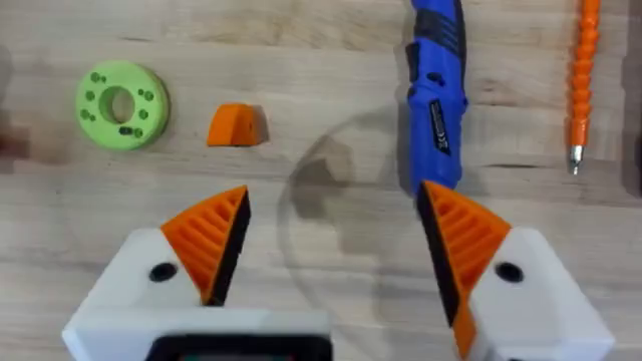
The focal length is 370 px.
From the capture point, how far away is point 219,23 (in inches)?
14.77

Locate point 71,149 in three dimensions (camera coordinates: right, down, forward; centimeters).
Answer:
(-27.2, -2.7, 39.2)

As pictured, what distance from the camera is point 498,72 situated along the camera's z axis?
36.5 centimetres

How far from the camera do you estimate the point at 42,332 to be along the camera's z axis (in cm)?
41.0

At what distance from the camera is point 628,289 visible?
0.37 m

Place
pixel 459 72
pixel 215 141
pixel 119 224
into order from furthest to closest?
1. pixel 119 224
2. pixel 459 72
3. pixel 215 141

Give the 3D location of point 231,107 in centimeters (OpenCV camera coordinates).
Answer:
(-8.4, -6.1, 32.8)

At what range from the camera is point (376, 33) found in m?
0.37

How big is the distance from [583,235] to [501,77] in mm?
180

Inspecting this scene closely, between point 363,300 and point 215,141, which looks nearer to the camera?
point 215,141

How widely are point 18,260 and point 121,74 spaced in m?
0.24

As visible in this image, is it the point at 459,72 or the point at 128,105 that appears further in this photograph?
the point at 128,105

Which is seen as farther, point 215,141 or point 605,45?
point 605,45

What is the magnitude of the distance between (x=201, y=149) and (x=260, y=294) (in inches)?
6.53

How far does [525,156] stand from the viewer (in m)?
0.37

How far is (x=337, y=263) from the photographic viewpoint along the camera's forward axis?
0.39 meters

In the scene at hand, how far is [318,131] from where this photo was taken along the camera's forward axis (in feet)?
1.24

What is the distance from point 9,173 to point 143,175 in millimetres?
150

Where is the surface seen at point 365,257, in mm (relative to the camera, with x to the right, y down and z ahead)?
(42, 86, 384)

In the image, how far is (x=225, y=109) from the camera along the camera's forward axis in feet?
1.07

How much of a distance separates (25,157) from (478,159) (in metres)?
0.48

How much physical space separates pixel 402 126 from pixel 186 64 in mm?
232

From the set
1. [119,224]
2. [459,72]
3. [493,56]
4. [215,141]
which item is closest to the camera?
[215,141]
